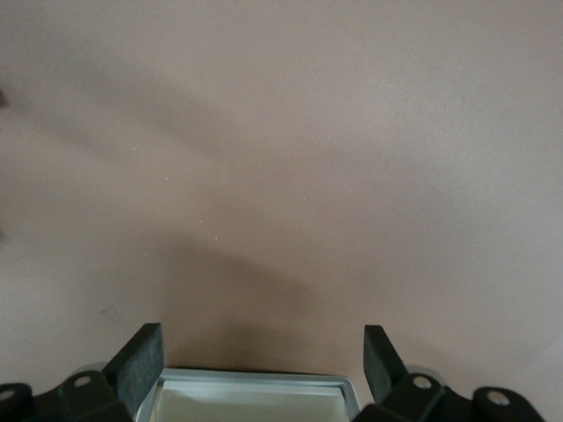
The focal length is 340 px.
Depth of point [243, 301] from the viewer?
About 43.0 centimeters.
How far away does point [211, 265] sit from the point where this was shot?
About 40.3 centimeters.
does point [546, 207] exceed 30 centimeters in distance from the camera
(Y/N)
Y.
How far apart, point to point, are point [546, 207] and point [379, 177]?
About 20.9 centimeters.
